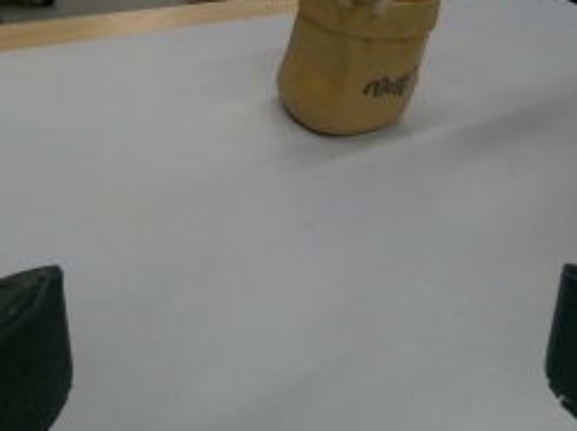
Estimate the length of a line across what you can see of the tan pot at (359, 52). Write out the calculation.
Physical size ≈ 7.7 cm
Edges: (294, 33), (421, 68)
Size in the image = sqrt((421 - 294)^2 + (68 - 33)^2) = 132 px
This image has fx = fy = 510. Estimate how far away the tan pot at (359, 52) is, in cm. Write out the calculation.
Distance = focal length * physical size / size in the image = 510 * 7.7 / 132 = 29.8 cm
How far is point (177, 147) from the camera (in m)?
0.281
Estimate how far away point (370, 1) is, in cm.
25.3
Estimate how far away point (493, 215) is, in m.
0.269
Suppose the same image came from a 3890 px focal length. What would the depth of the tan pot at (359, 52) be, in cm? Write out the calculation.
Distance = focal length * physical size / size in the image = 3890 * 7.7 / 132 = 226.9 cm
